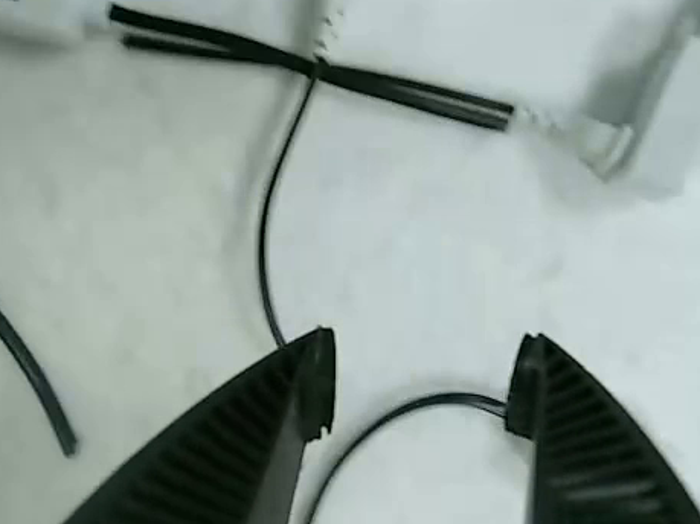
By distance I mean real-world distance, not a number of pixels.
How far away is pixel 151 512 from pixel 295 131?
16.0cm

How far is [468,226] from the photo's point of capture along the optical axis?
0.771ft

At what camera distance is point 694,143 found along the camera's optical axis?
207 millimetres

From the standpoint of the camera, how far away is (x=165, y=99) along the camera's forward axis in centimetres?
22.7

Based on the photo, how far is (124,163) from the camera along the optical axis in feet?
0.747

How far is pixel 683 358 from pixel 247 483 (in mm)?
199

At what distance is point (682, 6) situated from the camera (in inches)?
9.27

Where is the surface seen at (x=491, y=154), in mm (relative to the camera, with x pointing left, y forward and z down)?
(-49, 234, -37)

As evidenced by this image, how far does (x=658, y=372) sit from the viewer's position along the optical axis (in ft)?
0.794

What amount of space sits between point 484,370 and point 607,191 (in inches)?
2.99

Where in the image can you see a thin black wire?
[363, 433]

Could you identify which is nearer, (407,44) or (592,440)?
(592,440)

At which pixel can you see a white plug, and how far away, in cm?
(595, 139), 22.5 cm

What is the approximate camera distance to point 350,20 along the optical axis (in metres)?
0.230

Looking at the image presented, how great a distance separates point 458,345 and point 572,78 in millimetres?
100

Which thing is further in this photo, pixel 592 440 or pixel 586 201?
pixel 586 201

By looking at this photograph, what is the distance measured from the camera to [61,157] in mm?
226

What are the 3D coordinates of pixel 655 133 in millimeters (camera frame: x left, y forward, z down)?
(-93, 208, -39)
